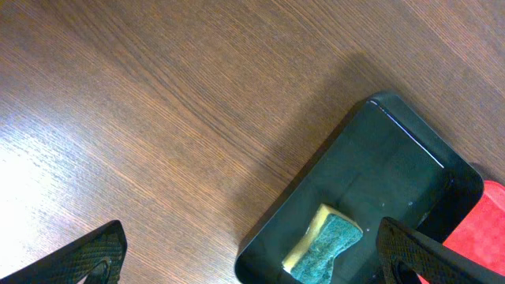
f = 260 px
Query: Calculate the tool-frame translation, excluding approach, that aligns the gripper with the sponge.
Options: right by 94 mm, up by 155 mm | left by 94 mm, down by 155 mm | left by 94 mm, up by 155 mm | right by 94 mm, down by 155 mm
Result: right by 94 mm, down by 155 mm
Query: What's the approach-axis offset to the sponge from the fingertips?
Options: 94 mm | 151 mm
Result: 151 mm
